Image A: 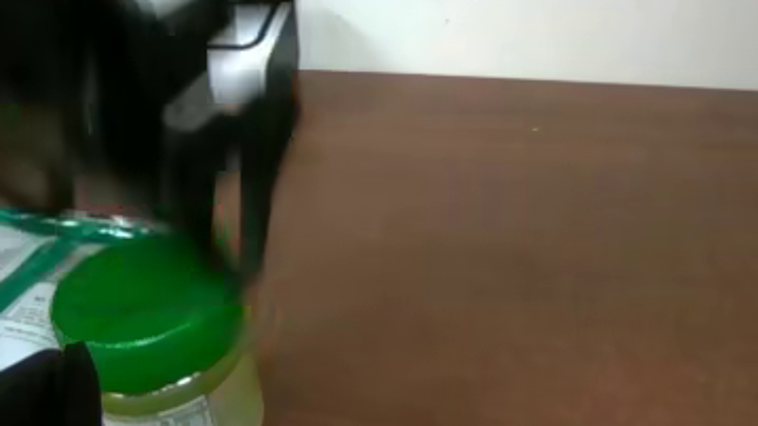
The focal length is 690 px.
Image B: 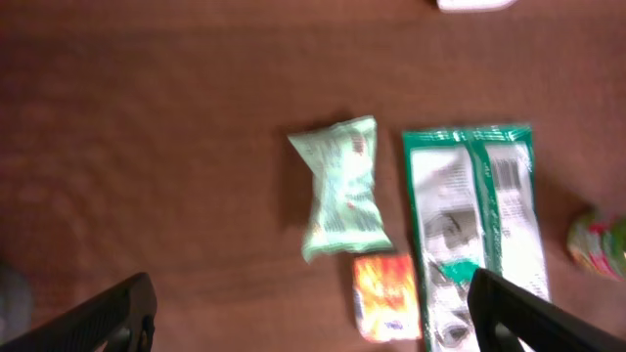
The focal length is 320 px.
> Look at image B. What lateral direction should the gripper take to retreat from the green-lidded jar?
Left
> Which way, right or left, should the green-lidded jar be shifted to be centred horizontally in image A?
Right
